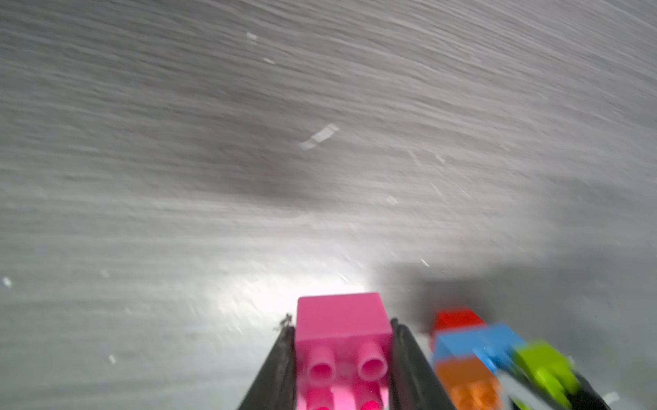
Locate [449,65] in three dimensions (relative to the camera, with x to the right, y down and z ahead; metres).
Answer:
(0.076, -0.082, 0.157)

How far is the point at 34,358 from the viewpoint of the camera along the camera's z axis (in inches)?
5.44

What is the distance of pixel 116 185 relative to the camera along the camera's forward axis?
129 mm

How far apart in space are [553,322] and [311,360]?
279 millimetres

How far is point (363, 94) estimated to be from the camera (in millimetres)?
148

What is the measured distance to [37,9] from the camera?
0.354 ft

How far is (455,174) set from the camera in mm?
176

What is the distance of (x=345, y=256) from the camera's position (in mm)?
169

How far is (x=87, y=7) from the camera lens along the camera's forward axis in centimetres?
11.1

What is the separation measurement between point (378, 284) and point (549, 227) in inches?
6.21

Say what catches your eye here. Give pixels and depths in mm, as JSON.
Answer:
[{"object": "pink lego brick", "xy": [343, 333], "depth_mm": 80}]

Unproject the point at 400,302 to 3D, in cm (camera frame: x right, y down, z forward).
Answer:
(5.3, 6.5, 18.8)

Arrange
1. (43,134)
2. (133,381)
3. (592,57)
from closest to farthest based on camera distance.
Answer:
(43,134) < (133,381) < (592,57)

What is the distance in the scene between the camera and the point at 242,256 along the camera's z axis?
152mm

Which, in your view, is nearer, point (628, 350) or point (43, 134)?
point (43, 134)

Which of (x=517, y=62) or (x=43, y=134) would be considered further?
(x=517, y=62)

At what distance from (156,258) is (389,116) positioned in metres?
0.148

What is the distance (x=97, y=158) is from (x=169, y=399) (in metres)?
0.132
